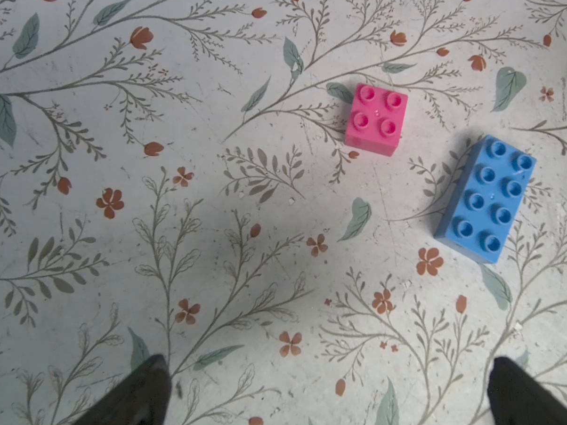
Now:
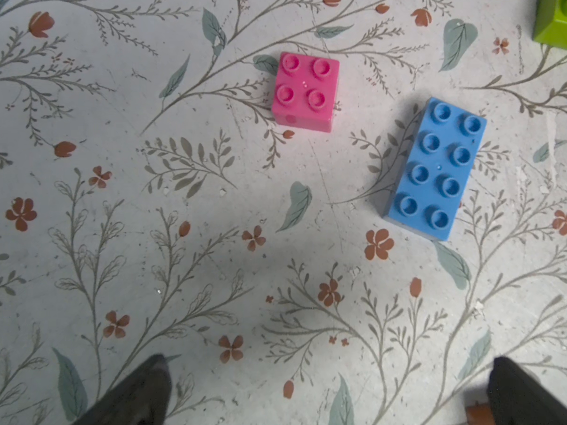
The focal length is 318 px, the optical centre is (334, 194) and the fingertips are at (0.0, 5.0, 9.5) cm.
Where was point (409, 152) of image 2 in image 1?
[464, 181]
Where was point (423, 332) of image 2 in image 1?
[466, 346]
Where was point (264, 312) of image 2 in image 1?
[323, 313]
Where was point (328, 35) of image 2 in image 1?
[394, 71]
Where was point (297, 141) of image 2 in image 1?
[361, 162]
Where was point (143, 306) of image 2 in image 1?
[213, 297]
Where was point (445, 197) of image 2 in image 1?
[498, 224]
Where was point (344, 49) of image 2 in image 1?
[407, 84]
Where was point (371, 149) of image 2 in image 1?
[427, 175]
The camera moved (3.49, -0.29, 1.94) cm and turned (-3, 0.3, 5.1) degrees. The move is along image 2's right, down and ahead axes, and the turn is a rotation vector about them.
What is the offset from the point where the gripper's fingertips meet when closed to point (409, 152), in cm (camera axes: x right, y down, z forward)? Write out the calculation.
Match in image 1: (464, 181)
Lens distortion: small
Without the rotation = (464, 181) rotated by (3, -0.3, -5.1) degrees = (460, 153)
Parallax in x = 460 - 409 = 51 px
Pixels from centre = 460 - 334 = 126 px
Depth = (focal length · move right - pixels from centre · move ahead) / parallax = (318 · 3.49 - 126 · 1.94) / 51 = (1109.82 - 244.44) / 51 = 865.38 / 51 = 17.0 cm
Right of the camera = (x - centre x) · depth / focal length = (409 - 334) · 17.0 / 318 = 4.0 cm
Down from the camera = (y - centre y) · depth / focal length = (152 - 194) · 17.0 / 318 = -2.2 cm
Offset = (right, down, depth) - fingertips = (4.0, -2.2, 17.0) - (0.0, 5.0, 9.5) = (4.0, -7.2, 7.5) cm
If I closed now, would that point be between the fingertips? no
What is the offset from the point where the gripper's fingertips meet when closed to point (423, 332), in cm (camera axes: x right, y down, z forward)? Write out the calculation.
Match in image 1: (466, 346)
Lens distortion: small
Without the rotation = (466, 346) rotated by (3, -0.3, -5.1) degrees = (473, 314)
Parallax in x = 473 - 423 = 50 px
Pixels from centre = 473 - 334 = 139 px
Depth = (focal length · move right - pixels from centre · move ahead) / parallax = (318 · 3.49 - 139 · 1.94) / 50 = (1109.82 - 269.66) / 50 = 840.16 / 50 = 16.8 cm
Right of the camera ≈ 4.7 cm
Down from the camera ≈ 6.9 cm
Offset = (right, down, depth) - fingertips = (4.7, 6.9, 16.8) - (0.0, 5.0, 9.5) = (4.7, 1.9, 7.3) cm
If I closed now, would that point be between the fingertips? no
